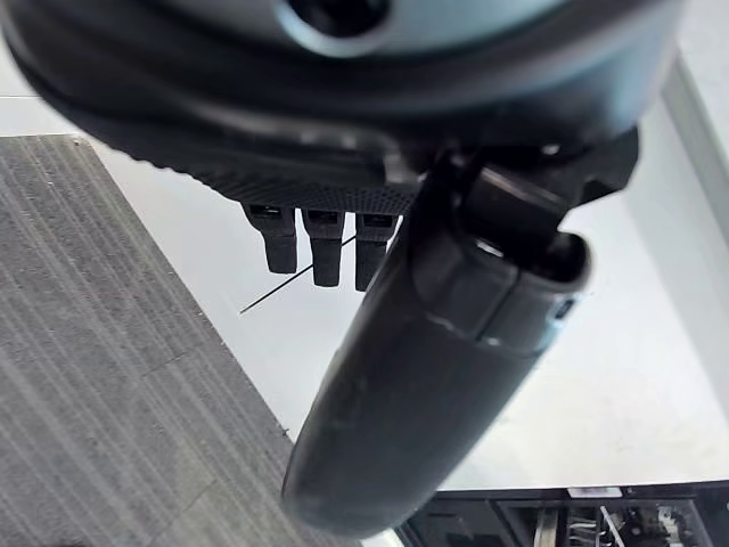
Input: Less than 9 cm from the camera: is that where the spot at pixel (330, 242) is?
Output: No
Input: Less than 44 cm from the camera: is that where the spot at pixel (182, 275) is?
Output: No
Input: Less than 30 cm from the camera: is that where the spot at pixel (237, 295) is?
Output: No
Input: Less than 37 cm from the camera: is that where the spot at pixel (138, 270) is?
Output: No
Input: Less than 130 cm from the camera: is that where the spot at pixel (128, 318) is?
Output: Yes
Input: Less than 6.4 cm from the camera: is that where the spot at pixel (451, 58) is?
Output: Yes
